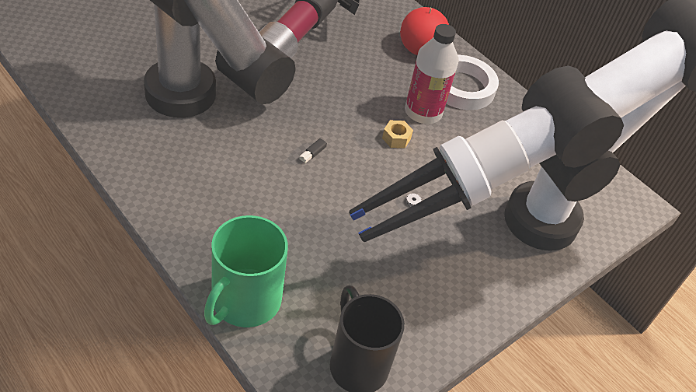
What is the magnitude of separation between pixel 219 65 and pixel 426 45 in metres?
0.305

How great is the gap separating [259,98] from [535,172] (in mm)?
428

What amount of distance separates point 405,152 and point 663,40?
0.405m

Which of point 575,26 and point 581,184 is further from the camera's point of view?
point 575,26

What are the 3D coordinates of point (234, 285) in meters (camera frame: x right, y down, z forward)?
(-0.128, 0.100, 0.879)

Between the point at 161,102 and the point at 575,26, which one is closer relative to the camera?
the point at 161,102

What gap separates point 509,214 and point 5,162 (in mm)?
1336

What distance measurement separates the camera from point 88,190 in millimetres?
1874

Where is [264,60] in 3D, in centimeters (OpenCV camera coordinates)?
(-11.8, -19.1, 110.4)

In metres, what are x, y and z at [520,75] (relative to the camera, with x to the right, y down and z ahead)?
(0.390, -0.272, 1.774)

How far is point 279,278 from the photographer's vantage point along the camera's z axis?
0.899 meters

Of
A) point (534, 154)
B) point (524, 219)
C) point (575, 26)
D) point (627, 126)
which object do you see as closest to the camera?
point (534, 154)

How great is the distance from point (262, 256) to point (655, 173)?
967 millimetres

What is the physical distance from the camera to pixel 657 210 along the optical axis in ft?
3.813

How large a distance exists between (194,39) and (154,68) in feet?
0.377

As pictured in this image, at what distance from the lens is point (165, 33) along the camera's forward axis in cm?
106.9

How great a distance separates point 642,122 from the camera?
0.959 m

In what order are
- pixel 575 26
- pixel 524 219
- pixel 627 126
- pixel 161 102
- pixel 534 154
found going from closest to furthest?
pixel 534 154 → pixel 627 126 → pixel 524 219 → pixel 161 102 → pixel 575 26

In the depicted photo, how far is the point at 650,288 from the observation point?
172.9 centimetres

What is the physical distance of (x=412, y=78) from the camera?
1187 millimetres

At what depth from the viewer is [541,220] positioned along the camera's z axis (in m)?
1.070

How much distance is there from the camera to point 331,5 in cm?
124.5

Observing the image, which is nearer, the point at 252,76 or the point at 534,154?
the point at 534,154
